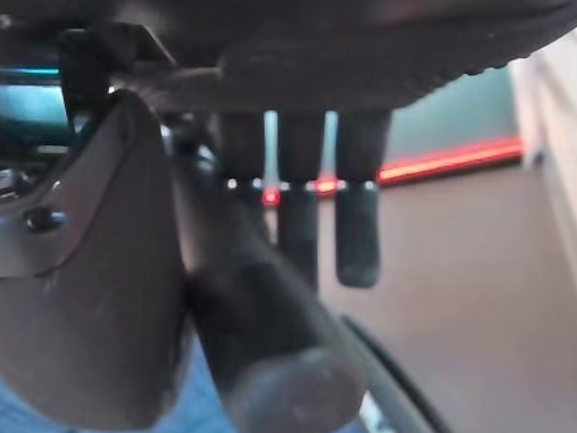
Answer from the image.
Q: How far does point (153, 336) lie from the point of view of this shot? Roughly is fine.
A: I'd say 7 centimeters.
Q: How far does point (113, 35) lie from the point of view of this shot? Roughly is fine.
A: I'd say 6 centimeters.
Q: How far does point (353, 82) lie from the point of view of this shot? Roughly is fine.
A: I'd say 8 centimeters.
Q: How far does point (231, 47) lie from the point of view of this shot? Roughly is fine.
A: I'd say 6 centimeters.
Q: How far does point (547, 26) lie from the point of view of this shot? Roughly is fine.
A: I'd say 7 centimeters.
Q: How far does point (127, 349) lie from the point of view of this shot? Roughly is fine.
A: I'd say 7 centimeters.
